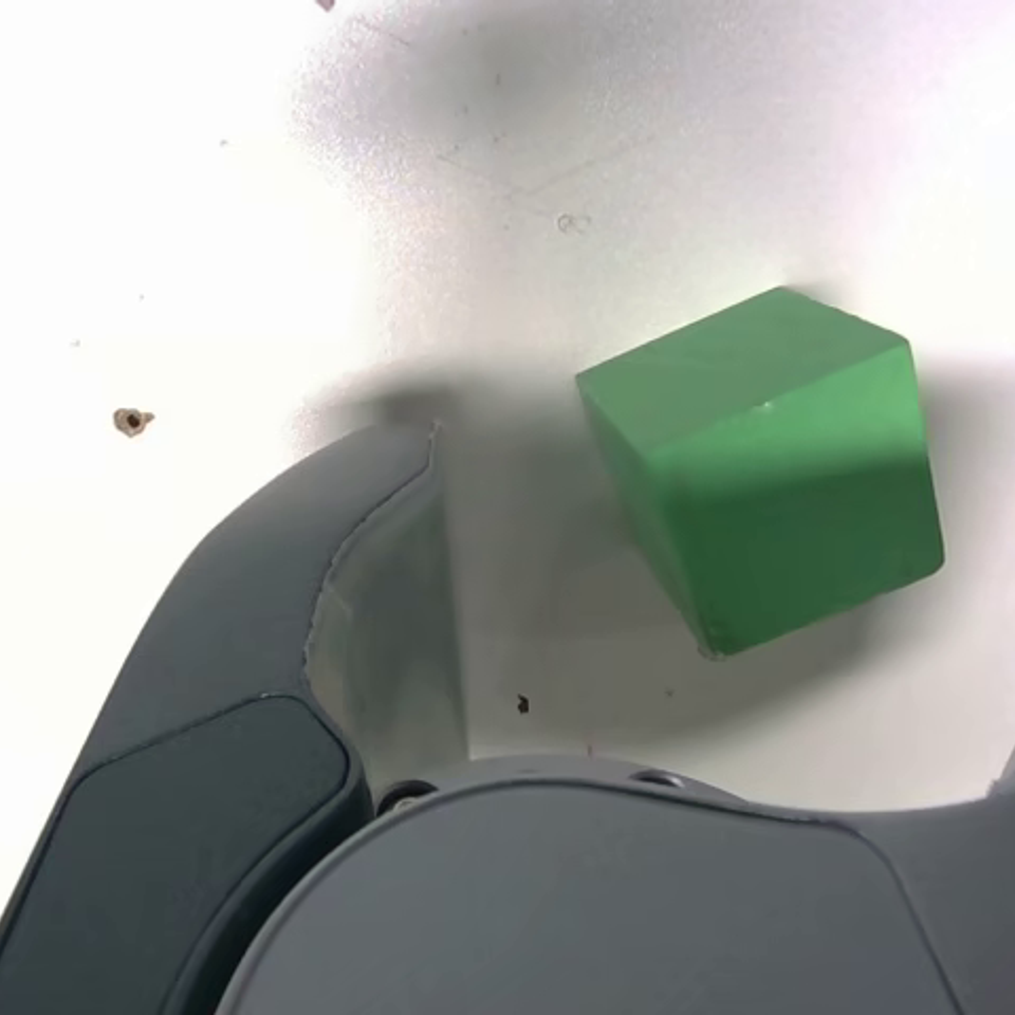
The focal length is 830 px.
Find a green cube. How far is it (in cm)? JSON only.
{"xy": [762, 432], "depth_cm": 11.5}
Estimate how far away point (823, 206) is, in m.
0.140
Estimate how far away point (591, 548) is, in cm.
16.5
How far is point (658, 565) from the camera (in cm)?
14.7
